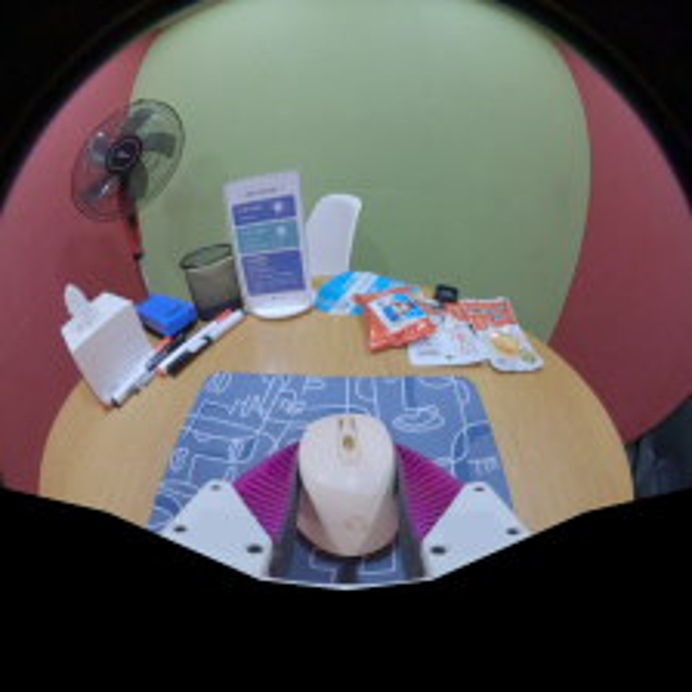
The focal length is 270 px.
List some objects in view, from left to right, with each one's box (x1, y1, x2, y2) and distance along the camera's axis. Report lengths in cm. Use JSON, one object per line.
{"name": "marker pen", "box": [111, 334, 185, 405], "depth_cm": 27.4}
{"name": "blue whiteboard eraser", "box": [136, 293, 198, 337], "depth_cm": 32.4}
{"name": "blue mouse pad", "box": [148, 374, 513, 584], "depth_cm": 23.7}
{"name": "marker pen", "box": [158, 309, 244, 377], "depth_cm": 28.3}
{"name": "black mesh pen holder", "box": [179, 244, 244, 321], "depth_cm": 34.5}
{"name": "white sign stand", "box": [226, 170, 315, 318], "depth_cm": 30.6}
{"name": "white chair", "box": [306, 195, 361, 275], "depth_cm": 75.6}
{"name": "blue packet", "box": [315, 272, 420, 315], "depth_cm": 42.1}
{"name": "orange snack packet", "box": [352, 287, 436, 352], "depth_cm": 33.1}
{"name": "small black object", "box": [432, 284, 457, 303], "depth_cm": 40.9}

